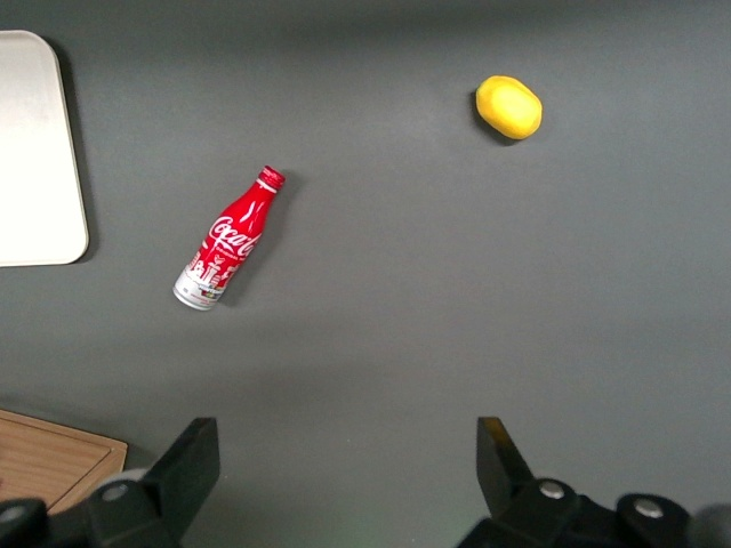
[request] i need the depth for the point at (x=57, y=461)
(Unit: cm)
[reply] 54.4
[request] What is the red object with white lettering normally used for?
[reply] Holding a soft drink
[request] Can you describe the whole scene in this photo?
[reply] A red Coca-Cola bottle and a yellow lemon-like object rest on a plain grey surface. Part of a white, round-cornered flat object shows at the left edge, and the corner of a wooden object is at the lower left. Two black gripper fingers reach in from the bottom.
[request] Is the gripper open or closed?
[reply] The gripper is open.
